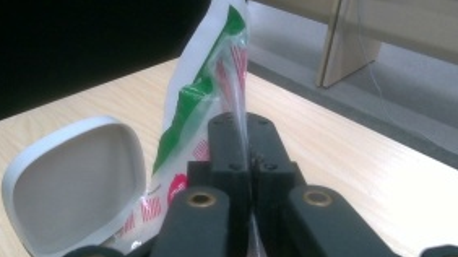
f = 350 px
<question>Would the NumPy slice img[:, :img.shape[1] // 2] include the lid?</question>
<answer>yes</answer>
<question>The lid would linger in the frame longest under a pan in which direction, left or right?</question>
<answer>left</answer>
